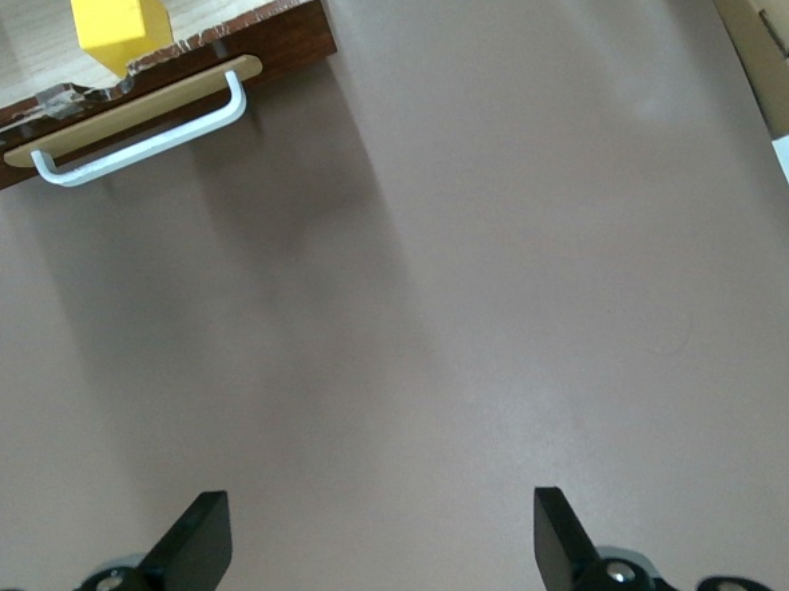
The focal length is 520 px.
From the camera's view, which way would the handle have to be slid to move it away from the gripper, left or right?
A) right B) left
Answer: B
If a hand at the photo's centre retreats from the handle, does it go left or right?
A) left B) right
Answer: B
Suppose you trimmed away the left half of the picture. Would most of the yellow block @ (121, 20) remain?
A) yes B) no
Answer: B
If y coordinates were measured upward from the bottom edge of the photo, which of the yellow block @ (121, 20) or the handle would have the smaller y?
A) the handle B) the yellow block
Answer: A
